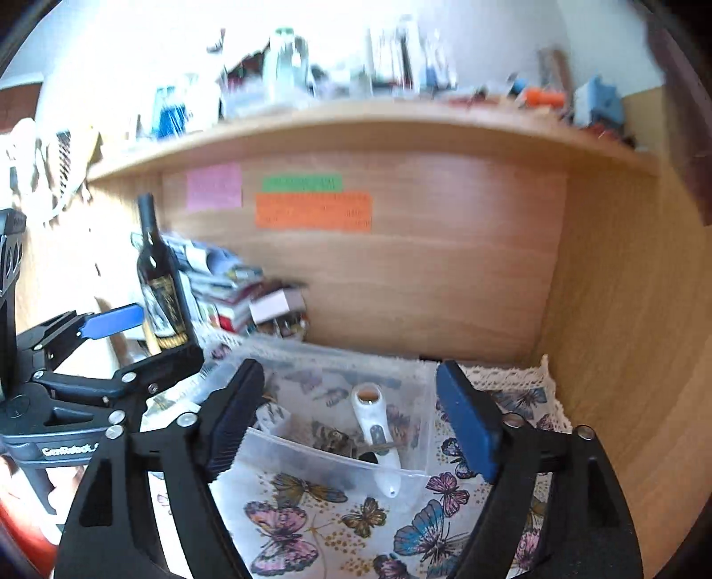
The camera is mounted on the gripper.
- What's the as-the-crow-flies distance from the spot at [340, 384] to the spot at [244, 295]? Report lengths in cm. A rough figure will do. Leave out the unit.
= 21
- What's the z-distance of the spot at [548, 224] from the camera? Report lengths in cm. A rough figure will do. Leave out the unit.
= 33
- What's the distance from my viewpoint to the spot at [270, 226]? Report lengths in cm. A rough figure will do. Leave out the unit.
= 46
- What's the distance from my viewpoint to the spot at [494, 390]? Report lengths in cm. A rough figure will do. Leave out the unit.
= 35
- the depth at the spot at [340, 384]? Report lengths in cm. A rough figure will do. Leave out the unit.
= 38
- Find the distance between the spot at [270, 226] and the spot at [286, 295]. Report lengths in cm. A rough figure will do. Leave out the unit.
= 13
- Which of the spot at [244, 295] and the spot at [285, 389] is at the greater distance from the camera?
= spot at [244, 295]
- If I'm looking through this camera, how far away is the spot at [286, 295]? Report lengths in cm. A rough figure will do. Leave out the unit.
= 43
